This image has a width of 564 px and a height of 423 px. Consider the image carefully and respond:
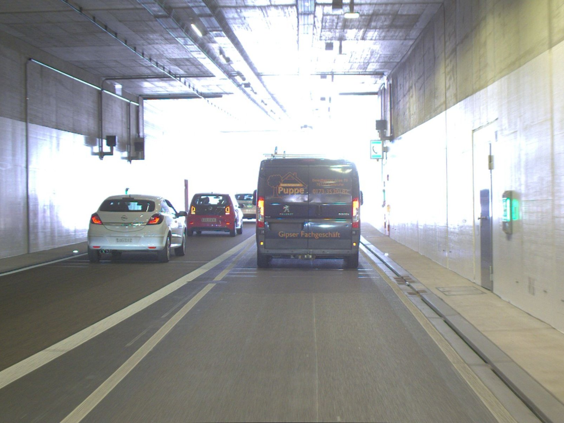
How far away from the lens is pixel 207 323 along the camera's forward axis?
47.2 ft

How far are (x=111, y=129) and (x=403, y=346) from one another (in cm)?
2568

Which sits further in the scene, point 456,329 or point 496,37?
point 496,37

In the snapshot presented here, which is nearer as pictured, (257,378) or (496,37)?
(257,378)

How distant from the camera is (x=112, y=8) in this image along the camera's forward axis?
76.1 feet

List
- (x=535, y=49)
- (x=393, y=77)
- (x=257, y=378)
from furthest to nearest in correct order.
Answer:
1. (x=393, y=77)
2. (x=535, y=49)
3. (x=257, y=378)

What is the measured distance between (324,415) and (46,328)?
603cm

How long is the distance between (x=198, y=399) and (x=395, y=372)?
2135mm

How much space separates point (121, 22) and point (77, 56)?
657 cm

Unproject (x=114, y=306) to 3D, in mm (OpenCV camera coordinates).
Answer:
(-2234, 1256, 16120)

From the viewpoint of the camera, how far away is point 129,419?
8.35 m

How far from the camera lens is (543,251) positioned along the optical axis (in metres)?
14.3

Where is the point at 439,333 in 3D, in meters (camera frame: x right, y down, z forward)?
(1.75, 1.35, 13.41)

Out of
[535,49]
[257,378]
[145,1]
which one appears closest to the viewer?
[257,378]

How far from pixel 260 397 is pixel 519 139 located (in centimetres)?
788

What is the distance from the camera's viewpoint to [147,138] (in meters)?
43.3

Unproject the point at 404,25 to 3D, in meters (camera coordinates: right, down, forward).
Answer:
(2.63, -3.98, 26.02)

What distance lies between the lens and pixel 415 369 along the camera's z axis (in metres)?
10.8

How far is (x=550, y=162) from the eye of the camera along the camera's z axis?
13799 millimetres

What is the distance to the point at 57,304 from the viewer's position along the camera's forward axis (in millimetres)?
16515

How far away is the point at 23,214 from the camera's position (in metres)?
26.6

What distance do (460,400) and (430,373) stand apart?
4.78 ft
